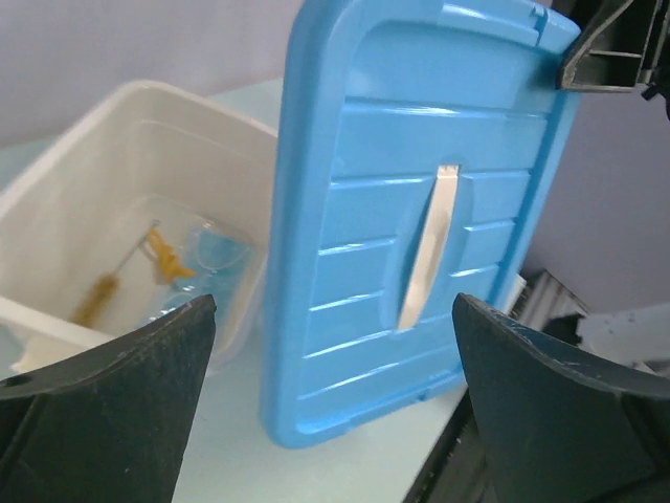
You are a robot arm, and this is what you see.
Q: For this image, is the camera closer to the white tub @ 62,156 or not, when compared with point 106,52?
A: yes
